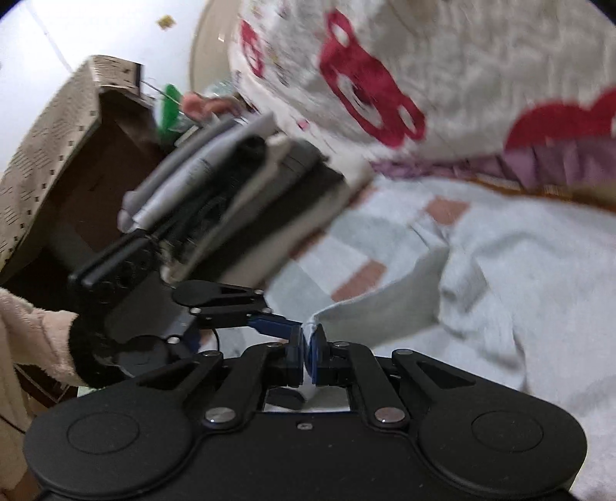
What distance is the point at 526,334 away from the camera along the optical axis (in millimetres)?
148

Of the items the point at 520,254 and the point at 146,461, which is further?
the point at 520,254

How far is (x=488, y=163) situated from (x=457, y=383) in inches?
12.09

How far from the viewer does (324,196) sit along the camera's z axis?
14.49 inches

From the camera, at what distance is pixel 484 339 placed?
16.3 centimetres

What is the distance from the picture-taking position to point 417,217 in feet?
0.943

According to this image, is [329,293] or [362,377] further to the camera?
[329,293]

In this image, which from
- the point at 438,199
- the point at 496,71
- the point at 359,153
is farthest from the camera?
the point at 359,153

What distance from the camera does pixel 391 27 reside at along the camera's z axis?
246 millimetres

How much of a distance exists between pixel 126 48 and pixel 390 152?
1540mm

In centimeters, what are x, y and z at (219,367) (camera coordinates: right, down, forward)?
(-2.5, 3.0, 8.3)

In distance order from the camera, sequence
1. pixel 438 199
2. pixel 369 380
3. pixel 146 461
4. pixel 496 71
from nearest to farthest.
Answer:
pixel 146 461 < pixel 369 380 < pixel 496 71 < pixel 438 199

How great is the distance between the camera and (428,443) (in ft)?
0.147

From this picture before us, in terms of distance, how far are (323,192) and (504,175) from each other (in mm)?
228

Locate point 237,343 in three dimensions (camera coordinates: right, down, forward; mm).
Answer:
(-67, 78, 291)

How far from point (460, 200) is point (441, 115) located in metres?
0.125

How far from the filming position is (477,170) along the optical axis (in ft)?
0.921

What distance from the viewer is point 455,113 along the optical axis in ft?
0.898

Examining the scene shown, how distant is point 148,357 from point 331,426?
0.143 meters

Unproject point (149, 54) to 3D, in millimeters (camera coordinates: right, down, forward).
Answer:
(-742, -1039, 975)

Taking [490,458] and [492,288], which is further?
[492,288]

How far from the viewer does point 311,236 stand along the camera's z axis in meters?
0.370

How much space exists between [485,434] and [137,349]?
18.4 centimetres
